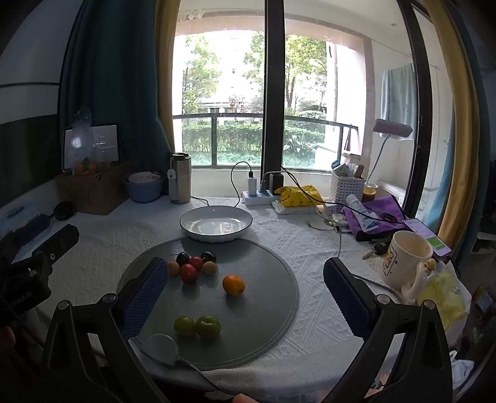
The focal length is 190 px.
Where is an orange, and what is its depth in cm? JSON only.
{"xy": [233, 284], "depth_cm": 26.6}
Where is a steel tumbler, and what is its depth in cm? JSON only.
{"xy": [179, 178], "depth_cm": 58.2}
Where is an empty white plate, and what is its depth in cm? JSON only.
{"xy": [215, 222], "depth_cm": 49.6}
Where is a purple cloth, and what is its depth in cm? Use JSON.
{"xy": [395, 207], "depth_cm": 45.1}
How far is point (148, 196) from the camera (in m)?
0.59
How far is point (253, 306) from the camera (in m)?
0.26
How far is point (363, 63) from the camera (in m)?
1.47
